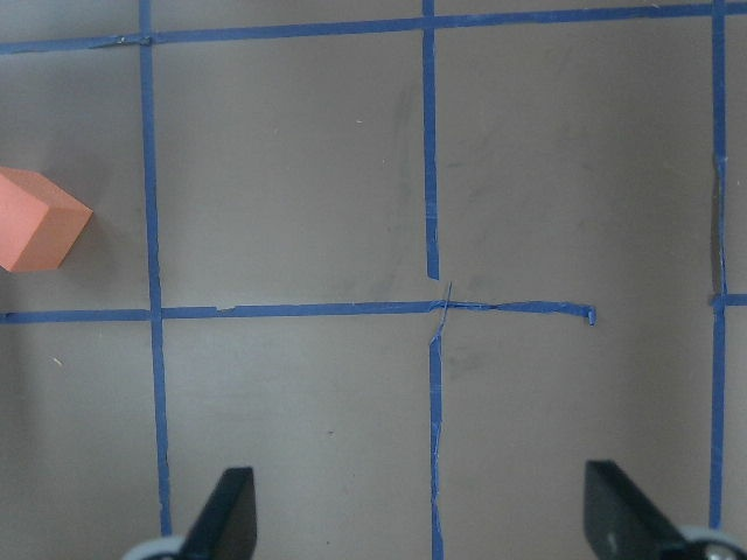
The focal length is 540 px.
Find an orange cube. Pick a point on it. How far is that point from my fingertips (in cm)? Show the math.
Where the fingertips would meet: pixel (416, 476), depth: about 16.0 cm
Orange cube: pixel (42, 221), depth: about 42.1 cm
Ahead = object depth - fingertip depth = 42.1 - 16.0 = 26.1 cm
Right of the fingertips: about -27.1 cm
Down from the fingertips: about -10.5 cm
Distance = sqrt(ahead^2 + right^2 + down^2) = sqrt(26.1^2 + (-27.1)^2 + (-10.5)^2) = 39.1 cm
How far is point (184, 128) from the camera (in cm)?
46.6
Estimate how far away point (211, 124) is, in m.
0.464
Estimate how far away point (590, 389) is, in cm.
46.3
